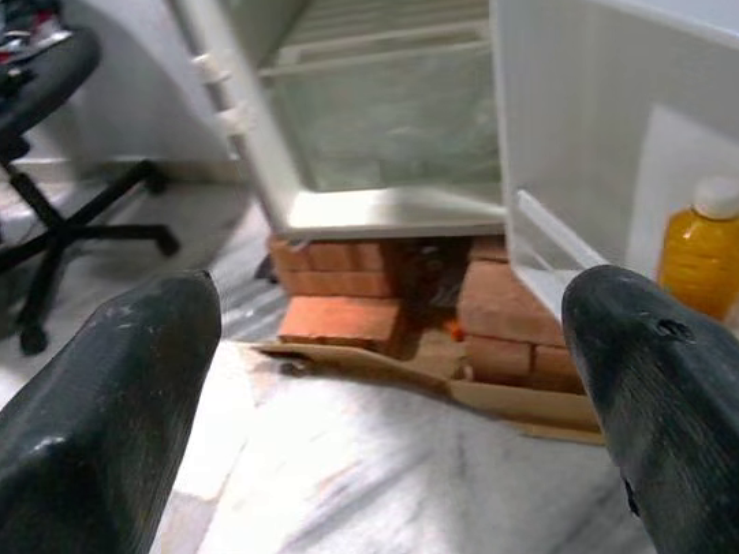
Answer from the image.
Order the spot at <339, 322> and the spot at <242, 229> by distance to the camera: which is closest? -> spot at <339, 322>
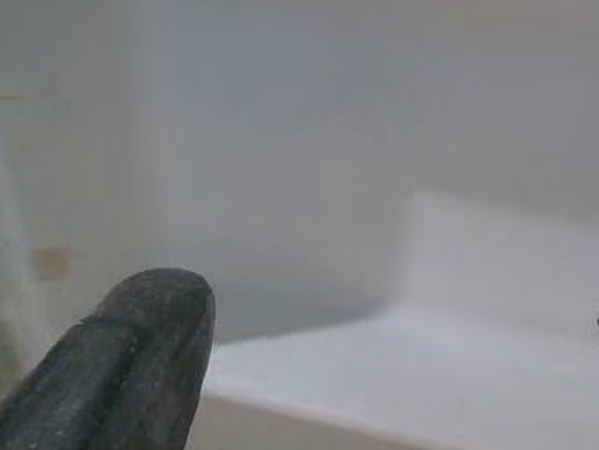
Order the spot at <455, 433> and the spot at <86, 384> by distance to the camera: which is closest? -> spot at <86, 384>
